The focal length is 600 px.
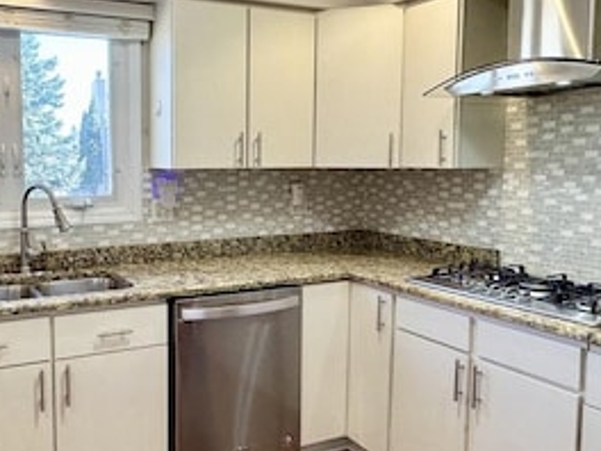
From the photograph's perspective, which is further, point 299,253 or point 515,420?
point 299,253

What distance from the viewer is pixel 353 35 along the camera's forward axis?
287 cm

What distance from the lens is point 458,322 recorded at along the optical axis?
2.32 metres

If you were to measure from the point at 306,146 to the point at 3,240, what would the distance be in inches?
57.6

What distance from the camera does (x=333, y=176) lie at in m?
3.39

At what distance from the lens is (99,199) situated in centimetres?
270

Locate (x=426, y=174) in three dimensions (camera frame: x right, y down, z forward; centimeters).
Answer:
(58, -26, 317)

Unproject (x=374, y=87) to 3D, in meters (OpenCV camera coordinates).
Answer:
(0.30, -0.64, 2.86)

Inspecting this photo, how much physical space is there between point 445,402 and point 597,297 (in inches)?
24.8

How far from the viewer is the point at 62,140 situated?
2585 mm

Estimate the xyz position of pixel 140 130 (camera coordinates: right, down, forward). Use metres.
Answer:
(-0.79, -0.46, 2.76)

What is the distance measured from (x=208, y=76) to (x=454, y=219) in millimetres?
1351

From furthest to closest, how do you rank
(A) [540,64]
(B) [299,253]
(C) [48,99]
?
(B) [299,253] > (C) [48,99] > (A) [540,64]

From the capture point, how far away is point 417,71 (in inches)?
109

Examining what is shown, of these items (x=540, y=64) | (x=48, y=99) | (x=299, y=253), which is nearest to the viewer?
(x=540, y=64)

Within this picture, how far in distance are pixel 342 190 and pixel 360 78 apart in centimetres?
74

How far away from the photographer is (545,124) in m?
2.67

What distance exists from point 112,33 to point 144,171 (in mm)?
655

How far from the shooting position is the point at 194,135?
261 centimetres

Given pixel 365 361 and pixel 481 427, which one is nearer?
pixel 481 427

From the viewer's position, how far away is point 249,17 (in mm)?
2700

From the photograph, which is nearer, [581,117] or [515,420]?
[515,420]

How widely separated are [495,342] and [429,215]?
106 centimetres
